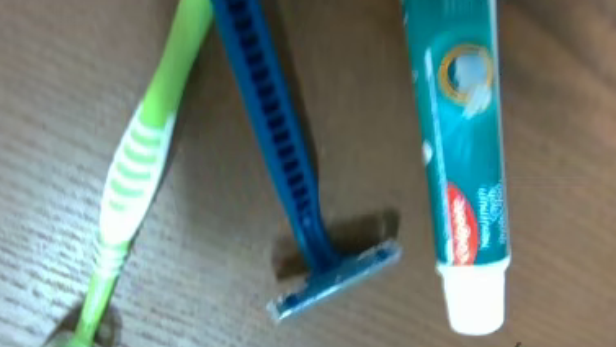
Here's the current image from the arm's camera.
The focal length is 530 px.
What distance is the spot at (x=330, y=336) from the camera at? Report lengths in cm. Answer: approx. 17.4 centimetres
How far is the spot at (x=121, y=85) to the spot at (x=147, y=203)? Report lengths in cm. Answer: approx. 3.4 centimetres
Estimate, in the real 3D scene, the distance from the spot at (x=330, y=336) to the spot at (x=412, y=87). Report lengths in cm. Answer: approx. 8.4 centimetres
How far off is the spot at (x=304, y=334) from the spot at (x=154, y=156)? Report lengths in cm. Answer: approx. 7.6 centimetres
